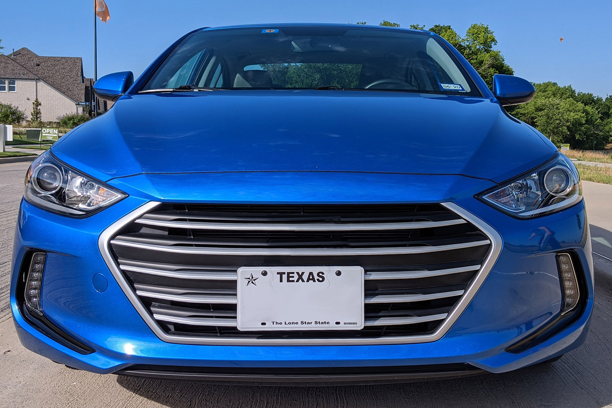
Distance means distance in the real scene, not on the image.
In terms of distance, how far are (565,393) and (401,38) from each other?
6.97 feet

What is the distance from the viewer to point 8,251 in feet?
13.4

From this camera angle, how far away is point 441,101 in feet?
7.97

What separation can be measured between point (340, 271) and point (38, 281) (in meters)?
0.97

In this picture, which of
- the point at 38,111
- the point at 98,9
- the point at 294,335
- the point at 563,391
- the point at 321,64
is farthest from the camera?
the point at 38,111

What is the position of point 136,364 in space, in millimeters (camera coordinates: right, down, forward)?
(-509, 481, 1622)

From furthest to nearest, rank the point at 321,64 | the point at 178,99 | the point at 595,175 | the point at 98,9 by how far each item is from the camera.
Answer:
the point at 98,9 > the point at 595,175 > the point at 321,64 > the point at 178,99

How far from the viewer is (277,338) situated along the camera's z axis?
5.21 feet

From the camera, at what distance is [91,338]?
5.40 feet

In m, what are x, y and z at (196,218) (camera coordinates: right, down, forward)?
(-0.32, 0.04, 1.58)

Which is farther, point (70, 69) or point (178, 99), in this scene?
point (70, 69)

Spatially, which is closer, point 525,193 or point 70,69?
point 525,193

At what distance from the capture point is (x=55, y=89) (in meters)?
58.7

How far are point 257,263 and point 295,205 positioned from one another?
0.20 metres

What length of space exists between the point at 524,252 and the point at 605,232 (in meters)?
3.93

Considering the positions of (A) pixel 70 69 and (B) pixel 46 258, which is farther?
(A) pixel 70 69

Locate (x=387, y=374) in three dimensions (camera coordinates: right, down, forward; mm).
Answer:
(238, 495, 1575)

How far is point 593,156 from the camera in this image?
31.3 m

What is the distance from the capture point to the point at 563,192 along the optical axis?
5.88ft

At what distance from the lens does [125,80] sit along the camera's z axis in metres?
2.92

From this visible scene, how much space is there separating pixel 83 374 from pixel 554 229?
6.01 ft

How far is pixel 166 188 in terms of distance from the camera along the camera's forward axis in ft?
5.27

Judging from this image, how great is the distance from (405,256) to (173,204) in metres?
0.70
